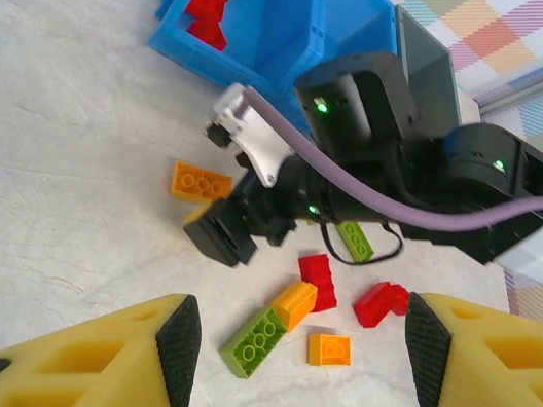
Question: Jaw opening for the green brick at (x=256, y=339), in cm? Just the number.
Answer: 3.6

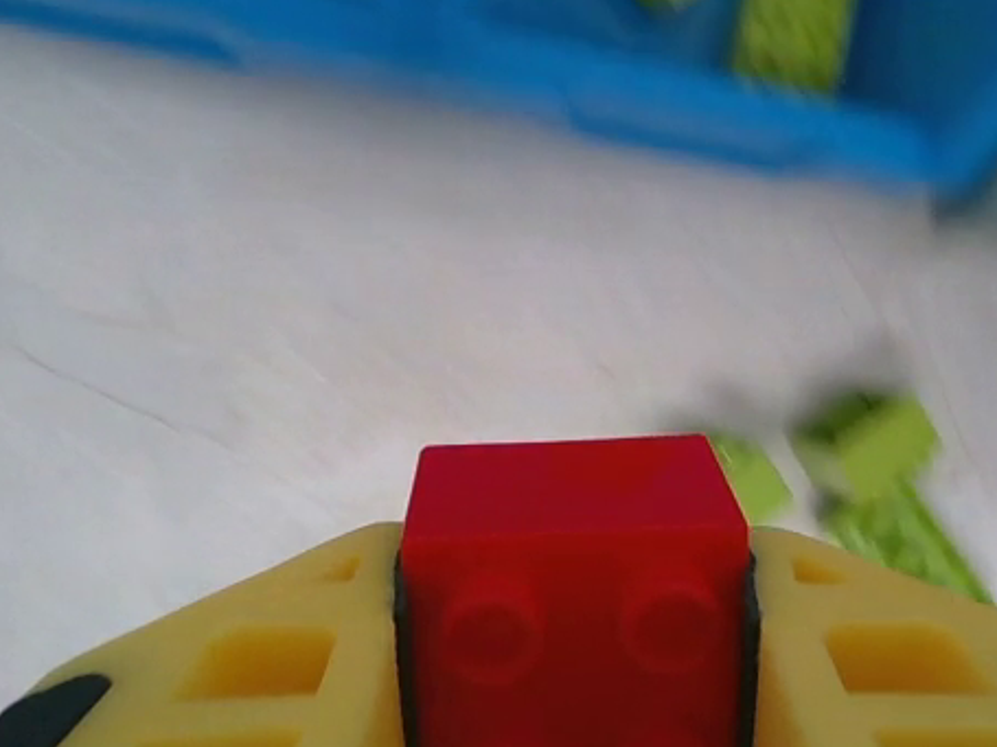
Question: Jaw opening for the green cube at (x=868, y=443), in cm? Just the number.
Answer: 3.9

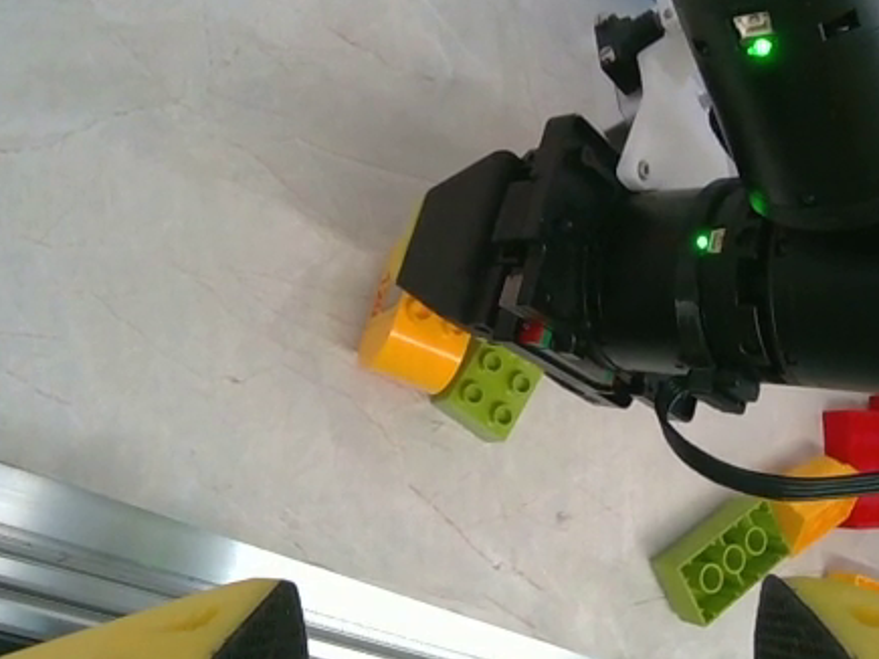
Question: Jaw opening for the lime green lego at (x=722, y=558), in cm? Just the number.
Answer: 3.8

